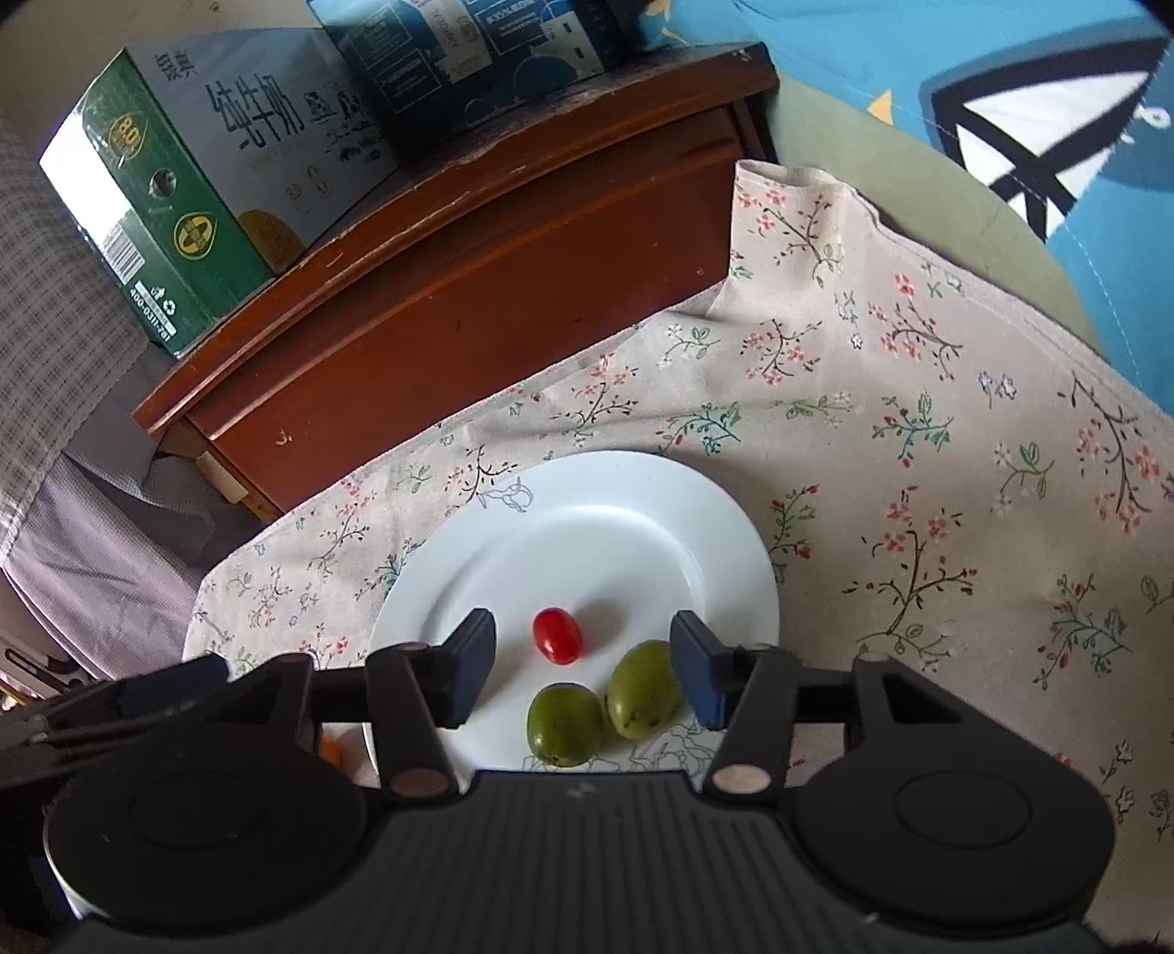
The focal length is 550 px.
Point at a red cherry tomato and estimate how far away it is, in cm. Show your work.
Position in the image: (556, 630)
Edges: (544, 609), (570, 662)
Size in pixels = sqrt((570 - 544)^2 + (662 - 609)^2) = 59 px
Physical size: about 2.6 cm
Depth = focal length * physical size / size in pixels = 550 * 2.6 / 59 = 24.2 cm
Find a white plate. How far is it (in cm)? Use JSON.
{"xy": [617, 538], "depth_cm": 26.1}
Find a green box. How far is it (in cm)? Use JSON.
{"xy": [210, 157], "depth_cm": 21.9}
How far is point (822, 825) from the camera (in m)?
0.047
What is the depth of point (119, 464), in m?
0.438
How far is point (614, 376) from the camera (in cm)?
34.7
